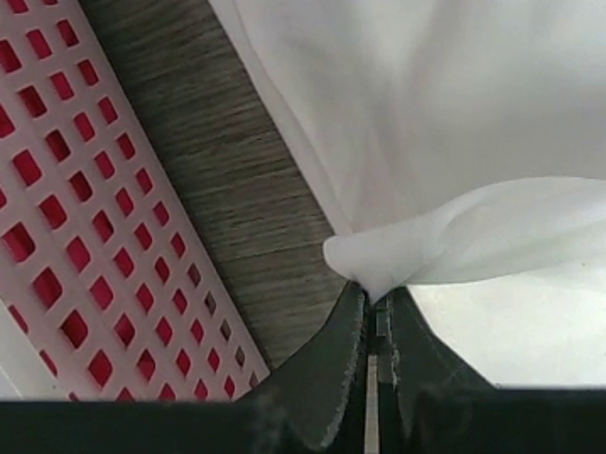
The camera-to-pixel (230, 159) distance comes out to 20.1 cm.
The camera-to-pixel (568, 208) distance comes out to 16.6 cm.
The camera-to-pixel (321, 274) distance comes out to 21.1 cm.
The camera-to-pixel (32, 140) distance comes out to 14.7 cm.
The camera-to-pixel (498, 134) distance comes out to 17.3 cm.
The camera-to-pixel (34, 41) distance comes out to 15.8 cm.
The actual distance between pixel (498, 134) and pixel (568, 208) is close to 2.7 cm.
